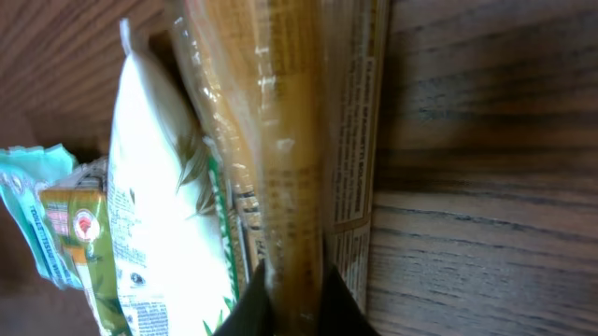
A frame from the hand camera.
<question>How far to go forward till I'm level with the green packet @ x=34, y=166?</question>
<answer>9.1 cm</answer>
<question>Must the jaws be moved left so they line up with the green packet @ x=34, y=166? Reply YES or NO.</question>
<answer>YES</answer>
